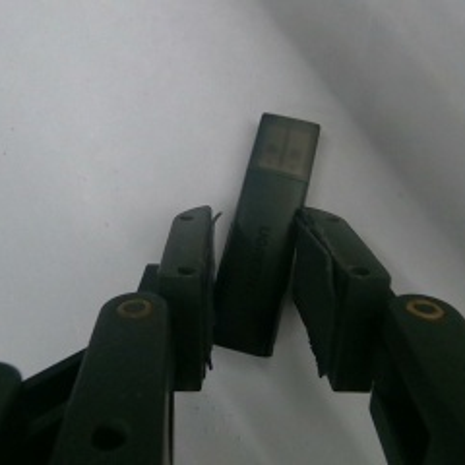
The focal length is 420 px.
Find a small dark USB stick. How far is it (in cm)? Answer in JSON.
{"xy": [254, 264], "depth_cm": 9.2}
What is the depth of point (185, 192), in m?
0.118
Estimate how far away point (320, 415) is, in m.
0.110
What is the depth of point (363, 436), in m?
0.109
